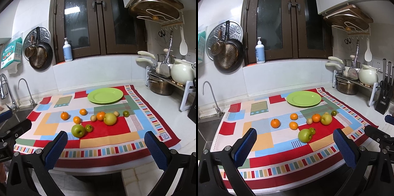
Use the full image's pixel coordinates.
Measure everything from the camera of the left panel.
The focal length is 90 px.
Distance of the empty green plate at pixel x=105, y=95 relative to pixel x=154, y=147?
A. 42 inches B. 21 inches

B

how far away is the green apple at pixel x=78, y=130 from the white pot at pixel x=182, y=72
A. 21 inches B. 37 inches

A

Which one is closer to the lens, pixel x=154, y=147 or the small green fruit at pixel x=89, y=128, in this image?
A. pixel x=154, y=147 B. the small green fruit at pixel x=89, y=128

A

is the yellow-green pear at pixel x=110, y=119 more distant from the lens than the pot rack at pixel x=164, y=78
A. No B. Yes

A

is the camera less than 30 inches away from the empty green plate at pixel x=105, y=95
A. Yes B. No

A

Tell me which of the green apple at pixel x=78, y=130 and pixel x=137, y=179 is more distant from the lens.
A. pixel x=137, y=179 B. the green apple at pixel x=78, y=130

B

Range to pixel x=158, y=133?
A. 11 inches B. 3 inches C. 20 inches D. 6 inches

A

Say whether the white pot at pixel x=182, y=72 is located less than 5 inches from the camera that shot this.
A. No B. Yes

A

